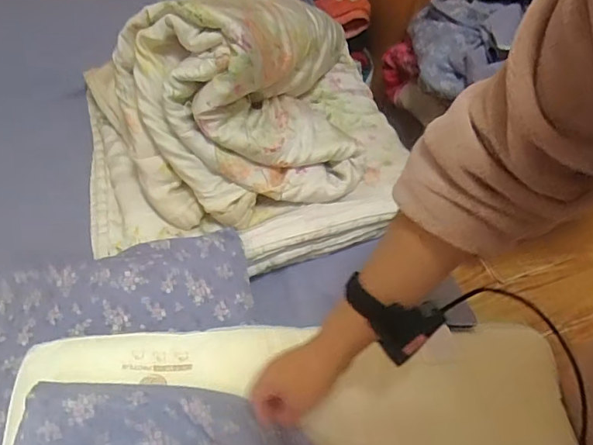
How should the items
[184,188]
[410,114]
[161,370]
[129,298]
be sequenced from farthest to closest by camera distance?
[410,114]
[184,188]
[129,298]
[161,370]

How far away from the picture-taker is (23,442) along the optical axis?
525 mm

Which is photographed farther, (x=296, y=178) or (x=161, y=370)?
(x=296, y=178)

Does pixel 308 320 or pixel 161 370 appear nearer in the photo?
pixel 161 370

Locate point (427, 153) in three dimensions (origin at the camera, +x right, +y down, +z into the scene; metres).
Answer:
(0.103, -0.056, 0.432)

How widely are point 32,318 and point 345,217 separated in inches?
18.50

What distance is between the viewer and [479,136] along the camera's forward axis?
0.396m

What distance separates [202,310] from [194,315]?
1.3 cm

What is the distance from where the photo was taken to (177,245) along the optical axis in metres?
0.741

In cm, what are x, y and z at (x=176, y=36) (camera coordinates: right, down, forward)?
(-16.4, -25.3, 68.7)

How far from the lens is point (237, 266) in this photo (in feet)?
2.396

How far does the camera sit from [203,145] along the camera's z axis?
0.717 m

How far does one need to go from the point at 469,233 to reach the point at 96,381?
0.438 meters

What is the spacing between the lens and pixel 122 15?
1100 mm

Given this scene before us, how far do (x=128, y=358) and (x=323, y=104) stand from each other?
54.4 cm

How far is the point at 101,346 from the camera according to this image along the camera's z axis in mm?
633

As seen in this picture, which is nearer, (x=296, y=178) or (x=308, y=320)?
(x=296, y=178)

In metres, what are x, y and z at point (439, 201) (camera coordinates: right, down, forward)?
(0.111, -0.017, 0.428)

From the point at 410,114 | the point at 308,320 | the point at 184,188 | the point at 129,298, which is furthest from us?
the point at 410,114

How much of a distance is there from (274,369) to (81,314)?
313 mm

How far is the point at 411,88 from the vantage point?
116.7 cm

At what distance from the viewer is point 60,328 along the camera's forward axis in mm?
690

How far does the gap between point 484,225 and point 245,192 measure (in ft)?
1.346
